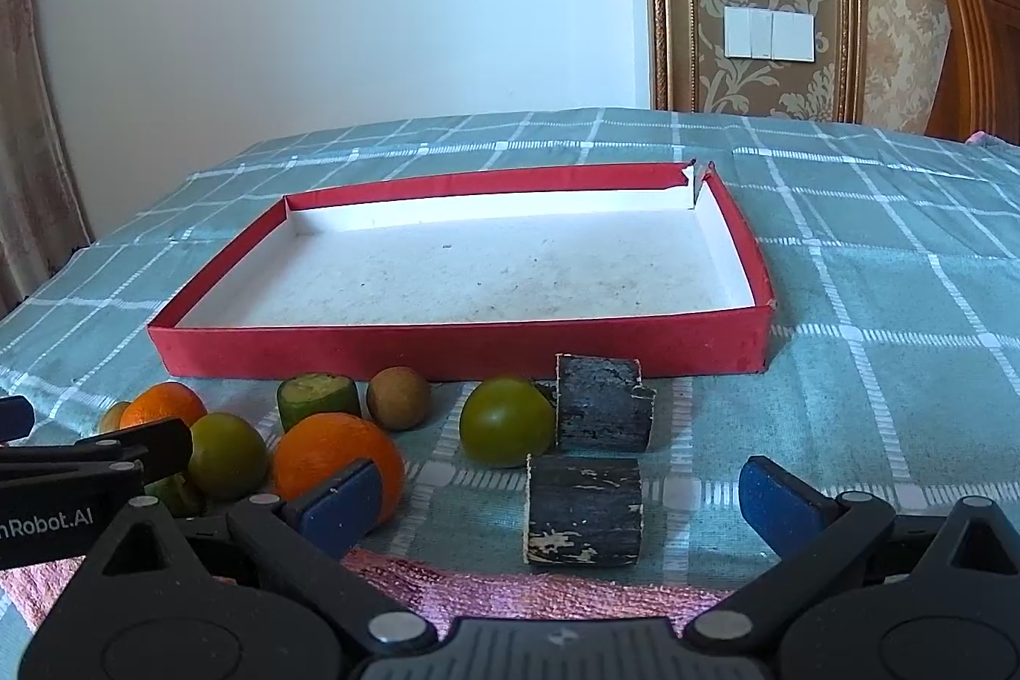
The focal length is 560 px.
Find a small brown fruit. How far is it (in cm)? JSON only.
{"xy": [395, 394], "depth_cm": 21.2}
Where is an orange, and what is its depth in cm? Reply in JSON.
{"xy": [165, 400], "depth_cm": 18.5}
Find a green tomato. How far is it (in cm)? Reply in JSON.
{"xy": [507, 420], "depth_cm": 19.0}
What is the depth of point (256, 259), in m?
0.346
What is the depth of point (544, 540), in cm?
15.0
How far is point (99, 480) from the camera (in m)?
0.088
